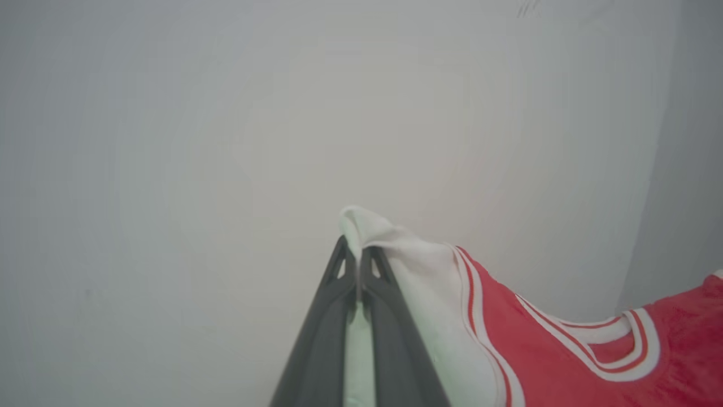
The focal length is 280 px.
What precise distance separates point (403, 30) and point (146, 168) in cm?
32.4

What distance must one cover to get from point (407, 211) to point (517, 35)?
0.22 metres

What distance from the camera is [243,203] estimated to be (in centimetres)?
29.1

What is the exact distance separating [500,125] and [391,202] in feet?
0.47

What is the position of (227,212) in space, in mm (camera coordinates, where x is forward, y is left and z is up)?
(294, 143, -19)

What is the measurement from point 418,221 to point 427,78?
0.15m

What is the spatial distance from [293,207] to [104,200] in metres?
0.23

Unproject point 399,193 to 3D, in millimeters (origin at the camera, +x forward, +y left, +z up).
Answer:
(297, -39, 1)

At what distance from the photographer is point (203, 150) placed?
0.29 m

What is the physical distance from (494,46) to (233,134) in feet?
0.94

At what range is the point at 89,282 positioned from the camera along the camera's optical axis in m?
0.32

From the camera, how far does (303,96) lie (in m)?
0.28

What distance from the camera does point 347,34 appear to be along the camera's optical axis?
0.30m

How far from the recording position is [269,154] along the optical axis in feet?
0.93

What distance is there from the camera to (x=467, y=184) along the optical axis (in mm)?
304

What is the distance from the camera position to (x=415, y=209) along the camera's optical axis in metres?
0.30

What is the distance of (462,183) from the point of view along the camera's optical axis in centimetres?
30.4

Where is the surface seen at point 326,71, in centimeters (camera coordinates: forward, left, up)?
(28.8, 3.8, 12.8)
